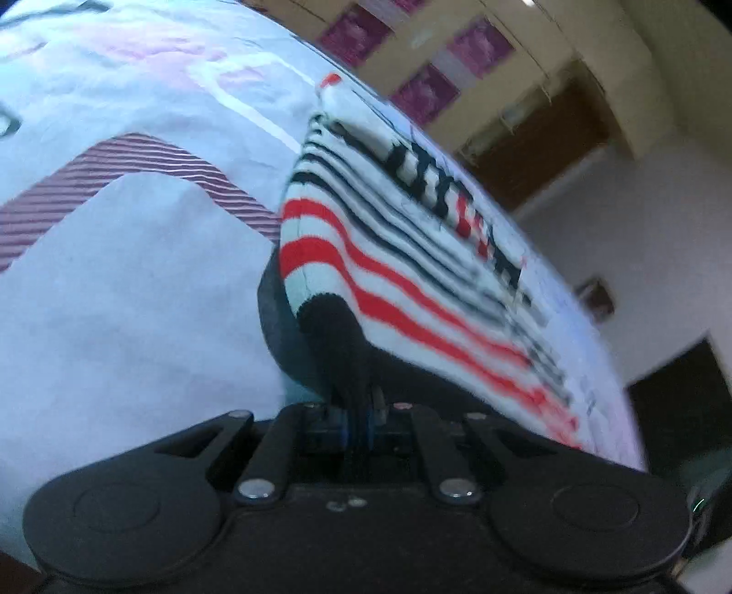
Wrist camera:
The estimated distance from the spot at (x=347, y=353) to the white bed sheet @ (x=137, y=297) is 3.1 in.
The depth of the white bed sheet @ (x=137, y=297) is 3.9 in.
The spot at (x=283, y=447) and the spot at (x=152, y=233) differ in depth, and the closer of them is the spot at (x=283, y=447).
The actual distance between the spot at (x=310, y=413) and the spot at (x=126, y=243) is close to 3.6 in.
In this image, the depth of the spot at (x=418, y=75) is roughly 83.7 in.
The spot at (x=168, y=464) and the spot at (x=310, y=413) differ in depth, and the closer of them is the spot at (x=168, y=464).
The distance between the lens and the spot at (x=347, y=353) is 5.0 in.
